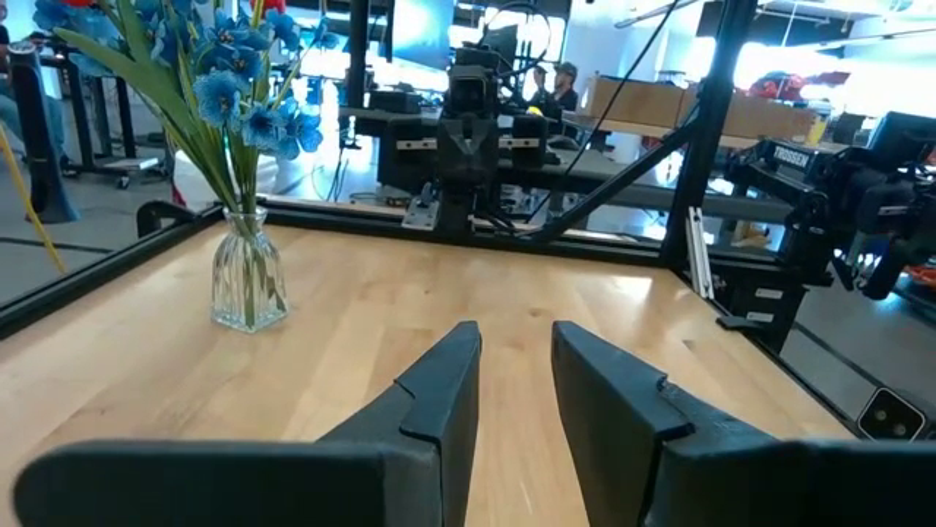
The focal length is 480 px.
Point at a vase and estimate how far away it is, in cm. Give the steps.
Pixel: (249, 284)
Opposite edges: (250, 214), (250, 331)
Apparent size = 331 - 214 = 117 px
Real size ~ 11.3 cm
Depth = focal length * real size / apparent size = 480 * 11.3 / 117 = 46.4 cm
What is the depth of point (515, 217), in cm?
88.0
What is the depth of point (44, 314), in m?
0.44
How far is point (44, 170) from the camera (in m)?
3.21
